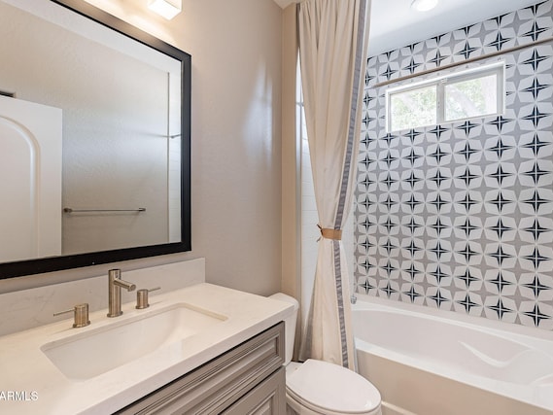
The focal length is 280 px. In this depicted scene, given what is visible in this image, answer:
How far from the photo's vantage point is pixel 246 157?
1642 millimetres

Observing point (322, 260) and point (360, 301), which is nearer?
point (322, 260)

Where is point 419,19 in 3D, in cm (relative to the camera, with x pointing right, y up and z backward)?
(105, 138, -207)

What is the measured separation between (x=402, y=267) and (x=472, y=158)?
103 cm

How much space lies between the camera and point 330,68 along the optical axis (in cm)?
170

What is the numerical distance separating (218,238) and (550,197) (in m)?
2.18

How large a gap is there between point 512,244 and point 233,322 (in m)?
2.15

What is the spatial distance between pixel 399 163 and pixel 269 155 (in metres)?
1.31

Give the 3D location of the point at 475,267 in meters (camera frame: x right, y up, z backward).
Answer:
(1.52, -0.46, -2.15)

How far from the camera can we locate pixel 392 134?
2.52 m

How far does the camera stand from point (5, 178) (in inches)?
31.9

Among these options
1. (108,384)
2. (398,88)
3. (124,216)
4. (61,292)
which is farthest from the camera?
(398,88)

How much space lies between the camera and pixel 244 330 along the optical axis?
2.72ft

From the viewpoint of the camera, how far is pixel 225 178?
1.52 m

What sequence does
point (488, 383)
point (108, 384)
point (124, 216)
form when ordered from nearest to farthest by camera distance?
point (108, 384), point (124, 216), point (488, 383)

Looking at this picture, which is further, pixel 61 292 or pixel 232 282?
pixel 232 282

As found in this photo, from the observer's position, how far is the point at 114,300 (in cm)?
96

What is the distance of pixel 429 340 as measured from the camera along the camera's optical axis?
2201mm

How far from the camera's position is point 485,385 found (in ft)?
4.47

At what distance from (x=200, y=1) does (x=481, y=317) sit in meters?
2.74

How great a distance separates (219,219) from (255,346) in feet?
2.46

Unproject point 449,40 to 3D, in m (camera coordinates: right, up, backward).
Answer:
(1.37, 1.32, -2.23)

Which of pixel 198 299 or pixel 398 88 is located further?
pixel 398 88
